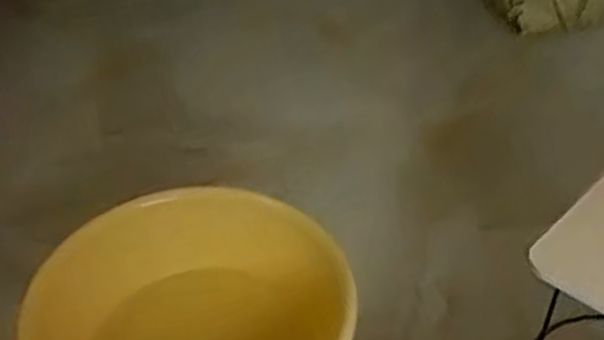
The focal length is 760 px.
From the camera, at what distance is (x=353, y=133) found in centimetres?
187.0

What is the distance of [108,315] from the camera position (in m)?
0.990

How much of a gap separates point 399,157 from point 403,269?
311 mm

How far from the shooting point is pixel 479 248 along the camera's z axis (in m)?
1.578

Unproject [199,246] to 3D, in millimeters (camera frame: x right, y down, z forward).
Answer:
(-137, 102, 1006)

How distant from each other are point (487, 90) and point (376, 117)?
0.879 ft

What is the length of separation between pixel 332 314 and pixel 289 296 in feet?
0.202

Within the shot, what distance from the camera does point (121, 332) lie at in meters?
0.979

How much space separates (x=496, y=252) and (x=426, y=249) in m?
0.149

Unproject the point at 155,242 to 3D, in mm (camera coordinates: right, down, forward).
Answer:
(-196, 97, 1004)

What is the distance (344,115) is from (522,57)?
0.445 m

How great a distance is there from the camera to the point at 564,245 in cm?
103.5

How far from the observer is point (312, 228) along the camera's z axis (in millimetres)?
946

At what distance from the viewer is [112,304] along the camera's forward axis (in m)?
0.995

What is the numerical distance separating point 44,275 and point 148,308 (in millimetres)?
140

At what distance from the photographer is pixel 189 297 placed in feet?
3.268

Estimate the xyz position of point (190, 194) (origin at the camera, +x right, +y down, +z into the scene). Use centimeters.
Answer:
(-14.9, 3.3, 101.0)

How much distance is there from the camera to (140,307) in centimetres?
99.6
